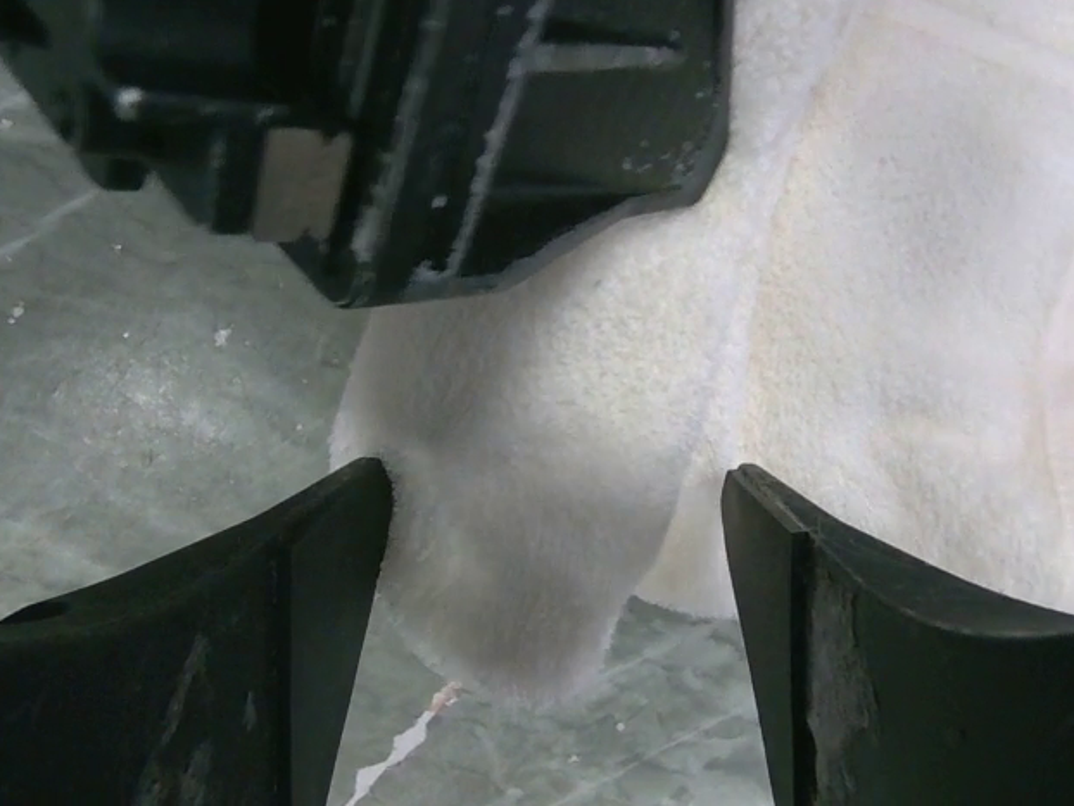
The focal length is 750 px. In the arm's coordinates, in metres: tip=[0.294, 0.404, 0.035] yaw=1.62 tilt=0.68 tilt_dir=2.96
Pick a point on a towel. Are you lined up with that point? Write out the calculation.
Towel: pixel (862, 327)
Spot straight below the gripper: (554, 482)
Error right in the image: about 0.069 m
Error up in the image: about 0.028 m
Image right, in the arm's axes = (cos(yaw), sin(yaw)) = (cos(1.62), sin(1.62)) = (-0.049, 0.999)
Image up, in the arm's axes = (-sin(yaw), cos(yaw)) = (-0.999, -0.049)
Move = error right * image right + error up * image up = 0.069 * (-0.049, 0.999) + 0.028 * (-0.999, -0.049) = (-0.031, 0.068) m
Goal = tip + move = (0.294, 0.404) + (-0.031, 0.068) = (0.263, 0.472) m
Distance to move = sqrt((-0.031)^2 + 0.068^2) = 0.075 m
Lined up (within 0.02 m)? 0.075 >= 0.02, so no
